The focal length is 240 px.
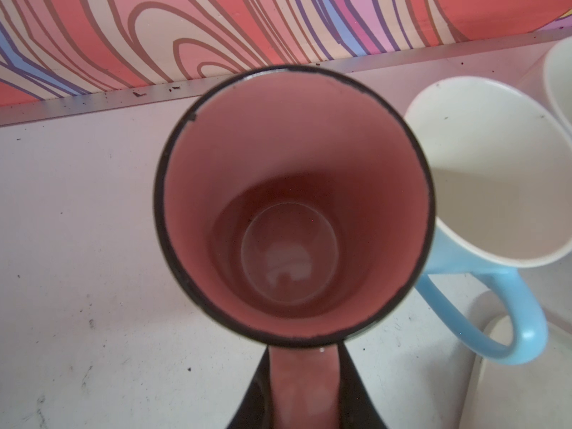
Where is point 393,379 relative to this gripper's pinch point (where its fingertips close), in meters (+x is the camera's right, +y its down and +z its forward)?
(0.068, 0.056, 0.067)

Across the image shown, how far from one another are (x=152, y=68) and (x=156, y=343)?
22.6cm

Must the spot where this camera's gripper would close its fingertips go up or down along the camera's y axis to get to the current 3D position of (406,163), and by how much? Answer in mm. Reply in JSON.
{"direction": "up", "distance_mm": 65}

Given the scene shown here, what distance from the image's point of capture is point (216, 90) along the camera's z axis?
3.13 inches

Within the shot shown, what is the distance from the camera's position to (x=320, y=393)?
0.064 metres

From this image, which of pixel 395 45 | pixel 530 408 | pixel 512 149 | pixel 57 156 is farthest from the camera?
pixel 395 45

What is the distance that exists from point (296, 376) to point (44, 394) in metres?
0.186

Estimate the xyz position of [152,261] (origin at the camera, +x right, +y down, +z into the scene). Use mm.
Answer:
(-97, 32, 185)

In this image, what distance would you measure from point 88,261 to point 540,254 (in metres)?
0.259

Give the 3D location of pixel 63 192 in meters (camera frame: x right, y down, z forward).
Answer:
(-0.172, -0.016, 0.200)

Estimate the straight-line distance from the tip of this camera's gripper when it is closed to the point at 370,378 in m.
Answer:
0.101

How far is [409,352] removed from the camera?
166 millimetres

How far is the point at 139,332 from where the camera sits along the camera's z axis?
171mm

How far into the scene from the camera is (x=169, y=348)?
16.8 cm

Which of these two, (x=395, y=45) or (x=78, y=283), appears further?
(x=395, y=45)

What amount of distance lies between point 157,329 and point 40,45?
0.754 ft

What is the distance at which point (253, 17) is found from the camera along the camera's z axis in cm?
21.7

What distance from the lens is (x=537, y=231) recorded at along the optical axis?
9.6 centimetres

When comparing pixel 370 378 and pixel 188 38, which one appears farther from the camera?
pixel 188 38

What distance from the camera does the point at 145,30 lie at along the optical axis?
210 mm

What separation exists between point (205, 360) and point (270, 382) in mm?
119

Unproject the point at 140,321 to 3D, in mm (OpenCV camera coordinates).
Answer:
(-98, 68, 173)

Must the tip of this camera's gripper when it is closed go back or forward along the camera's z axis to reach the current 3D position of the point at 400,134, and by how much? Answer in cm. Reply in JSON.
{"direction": "back", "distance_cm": 2.0}

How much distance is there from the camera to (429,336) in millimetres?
169

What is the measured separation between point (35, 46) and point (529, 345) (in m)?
0.360

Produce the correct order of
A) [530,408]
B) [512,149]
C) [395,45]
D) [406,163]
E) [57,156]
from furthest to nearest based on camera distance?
1. [395,45]
2. [57,156]
3. [530,408]
4. [512,149]
5. [406,163]

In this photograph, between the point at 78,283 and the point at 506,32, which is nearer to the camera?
the point at 78,283
